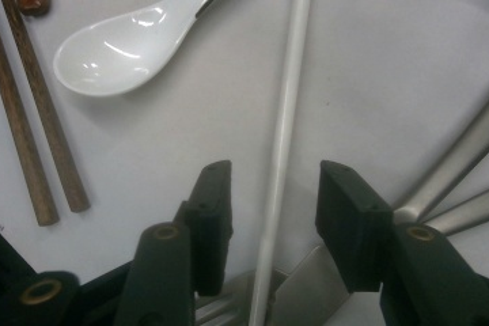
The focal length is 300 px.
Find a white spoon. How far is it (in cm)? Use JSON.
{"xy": [124, 55], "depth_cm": 13.8}
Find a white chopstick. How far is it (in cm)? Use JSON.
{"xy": [280, 156], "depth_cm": 13.3}
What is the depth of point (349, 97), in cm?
13.4
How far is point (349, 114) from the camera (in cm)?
13.3
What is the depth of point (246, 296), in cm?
12.1
